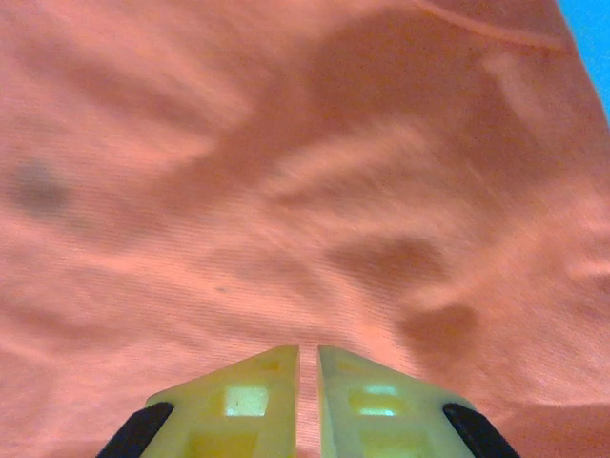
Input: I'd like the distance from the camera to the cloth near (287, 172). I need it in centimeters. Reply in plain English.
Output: Depth: 11.3cm.
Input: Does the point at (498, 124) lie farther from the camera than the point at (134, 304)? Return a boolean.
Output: False
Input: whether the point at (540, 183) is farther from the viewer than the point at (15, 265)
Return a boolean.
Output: False
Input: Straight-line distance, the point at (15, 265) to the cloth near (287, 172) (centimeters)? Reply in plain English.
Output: About 11.7cm, straight-line.
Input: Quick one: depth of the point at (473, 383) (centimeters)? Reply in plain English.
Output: Approximately 12.7cm.
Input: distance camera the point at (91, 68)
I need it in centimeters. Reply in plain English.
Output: The point at (91, 68) sits about 11.2cm away.
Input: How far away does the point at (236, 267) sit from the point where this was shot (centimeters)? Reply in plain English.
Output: It's 12.8cm away.
